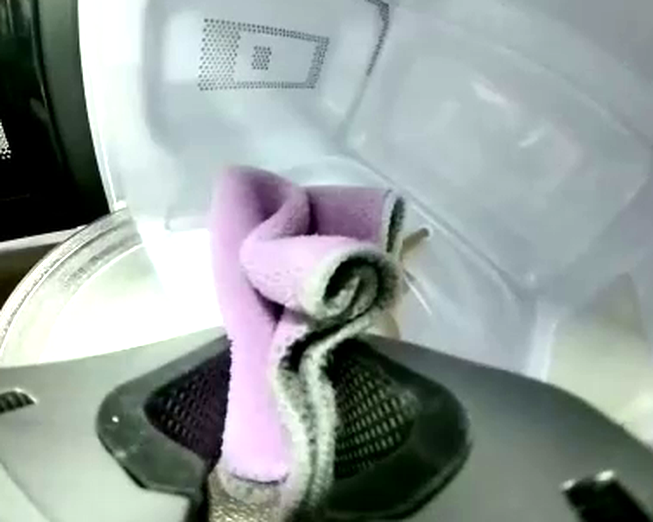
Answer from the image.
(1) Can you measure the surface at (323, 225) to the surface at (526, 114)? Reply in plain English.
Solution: As the crow flies, the surface at (323, 225) to the surface at (526, 114) is 215mm.
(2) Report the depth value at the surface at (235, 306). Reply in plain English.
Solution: The distance between the camera and the surface at (235, 306) comes out to 87mm.
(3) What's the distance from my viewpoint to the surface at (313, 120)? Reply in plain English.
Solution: From the viewpoint of this photo, the surface at (313, 120) is 257mm away.
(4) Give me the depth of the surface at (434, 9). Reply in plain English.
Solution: The surface at (434, 9) has a depth from the camera of 158mm.
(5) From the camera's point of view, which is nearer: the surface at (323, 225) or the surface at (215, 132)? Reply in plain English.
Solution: The nearer to the camera, of the surface at (323, 225) and the surface at (215, 132), is the surface at (323, 225).
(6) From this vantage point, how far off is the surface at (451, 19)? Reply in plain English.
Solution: The estimated depth of the surface at (451, 19) from the camera is 159mm.
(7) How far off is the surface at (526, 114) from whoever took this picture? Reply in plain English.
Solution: From the viewpoint of this photo, the surface at (526, 114) is 176mm away.
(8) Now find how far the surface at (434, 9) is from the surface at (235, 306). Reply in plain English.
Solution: The distance separating the surface at (235, 306) and the surface at (434, 9) is roughly 275mm.
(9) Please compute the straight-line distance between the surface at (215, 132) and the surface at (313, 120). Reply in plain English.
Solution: The surface at (215, 132) and the surface at (313, 120) are 117mm apart.
